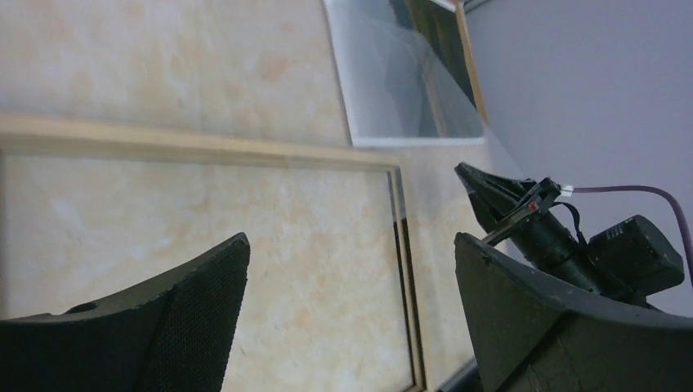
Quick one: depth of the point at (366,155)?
Depth: 45.2cm.
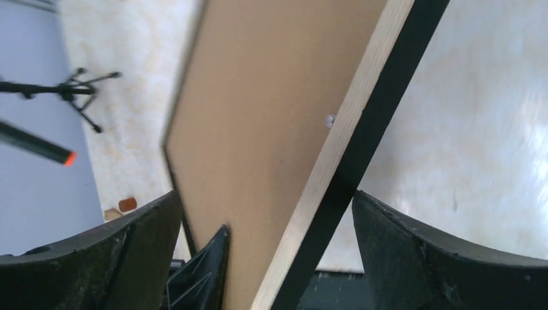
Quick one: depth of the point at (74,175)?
Depth: 77.3cm.
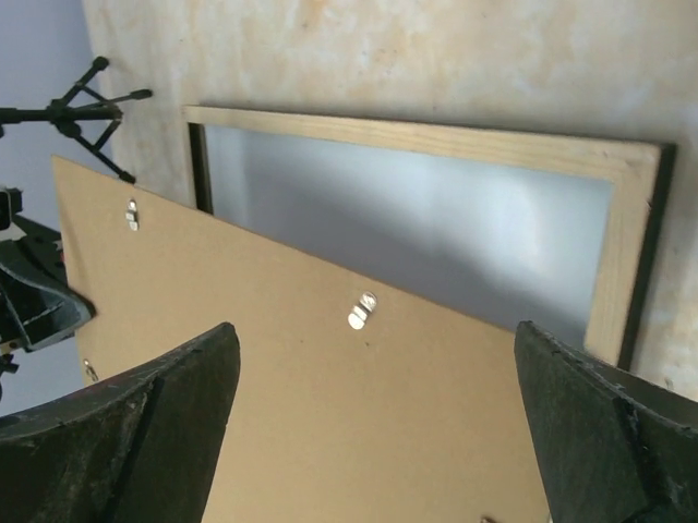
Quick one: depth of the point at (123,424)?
Depth: 8.4cm.
